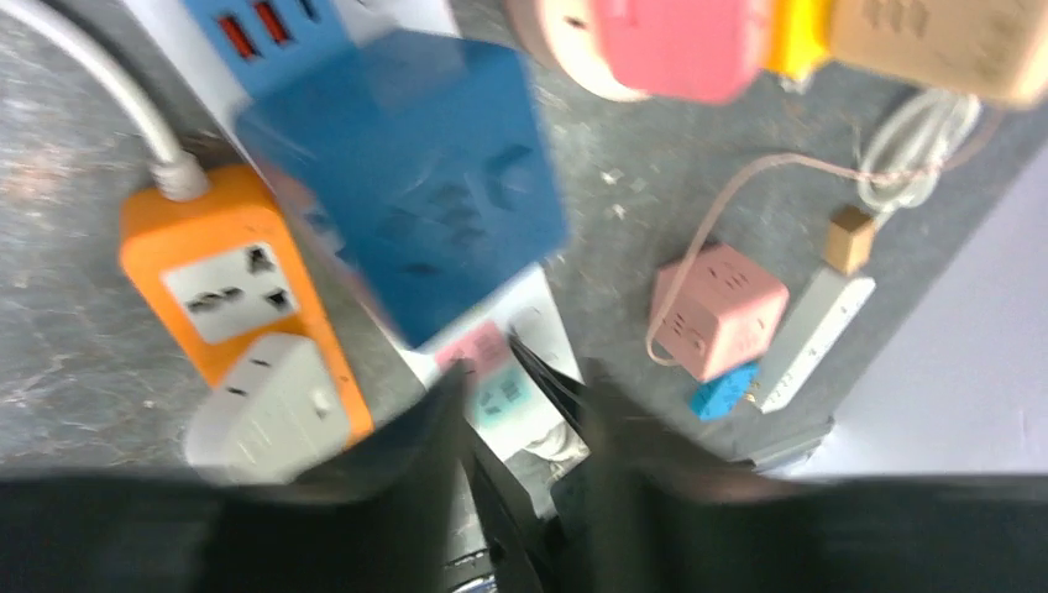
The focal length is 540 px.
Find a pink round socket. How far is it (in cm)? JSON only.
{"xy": [686, 46], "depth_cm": 17.2}
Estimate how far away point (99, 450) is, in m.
0.229
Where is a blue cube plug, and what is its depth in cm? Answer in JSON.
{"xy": [394, 145], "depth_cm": 11.4}
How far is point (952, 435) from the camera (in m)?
0.692
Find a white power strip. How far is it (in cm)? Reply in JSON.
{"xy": [834, 297], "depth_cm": 46.8}
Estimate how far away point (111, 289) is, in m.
0.193
